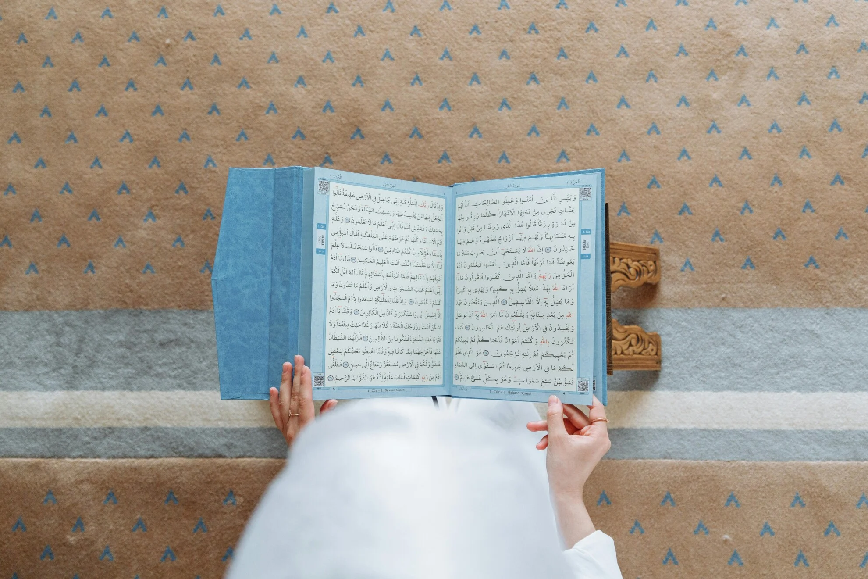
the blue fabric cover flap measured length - 244mm.
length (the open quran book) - 421mm.
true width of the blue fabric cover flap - 91mm.
